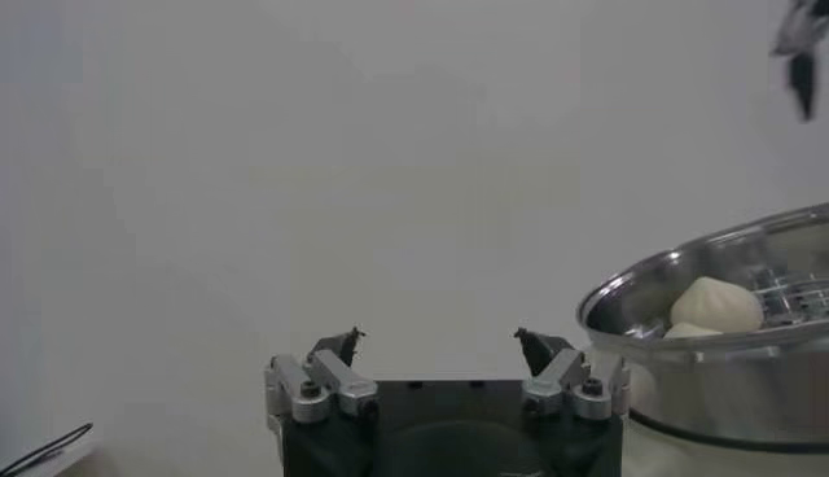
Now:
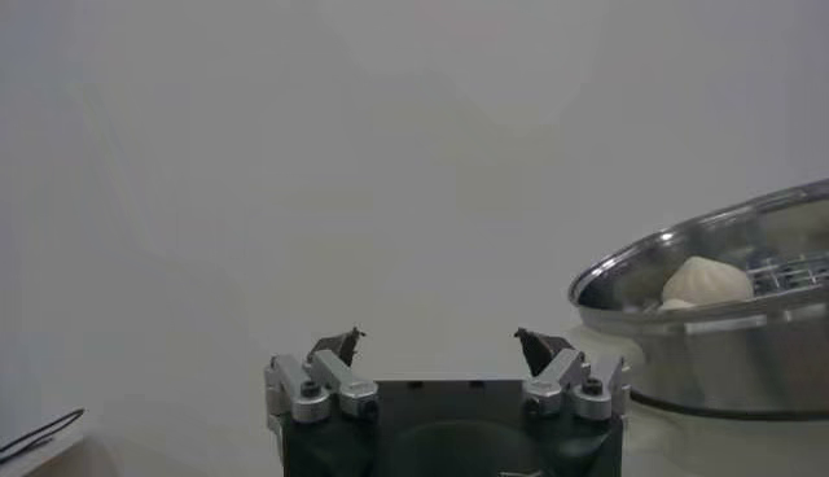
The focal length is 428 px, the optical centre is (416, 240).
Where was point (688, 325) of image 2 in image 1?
[698, 354]
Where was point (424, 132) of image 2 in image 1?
[431, 149]
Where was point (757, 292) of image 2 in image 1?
[766, 314]
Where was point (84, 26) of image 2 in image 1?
[99, 45]
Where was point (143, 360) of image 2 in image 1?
[151, 374]
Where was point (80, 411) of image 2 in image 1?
[89, 425]
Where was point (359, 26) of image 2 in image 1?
[367, 44]
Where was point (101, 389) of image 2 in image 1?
[110, 402]
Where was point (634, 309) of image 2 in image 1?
[642, 328]
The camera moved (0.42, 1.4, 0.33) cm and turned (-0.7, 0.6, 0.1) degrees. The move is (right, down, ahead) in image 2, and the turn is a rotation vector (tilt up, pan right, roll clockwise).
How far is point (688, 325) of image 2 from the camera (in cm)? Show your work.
Match in image 1: (698, 354)
Lens distortion: small
With the camera's turn undone = (698, 354) rotated by (0.7, -0.6, -0.1) degrees = (691, 347)
Shift in y = 347 - 325 = 22 px
Pixels from centre = 347 - 240 = 107 px
Depth = (focal length × move down - pixels from centre × move ahead) / shift = (428 × 1.4 - 107 × 0.33) / 22 = (599.2 - 35.31) / 22 = 563.89 / 22 = 25.6 cm
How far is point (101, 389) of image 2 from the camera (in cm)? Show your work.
Match in image 1: (110, 402)
Lens distortion: small
With the camera's turn undone = (110, 402) rotated by (0.7, -0.6, -0.1) degrees = (105, 398)
Shift in y = 398 - 389 = 9 px, too small to triangulate
Depth ≈ 63.7 cm
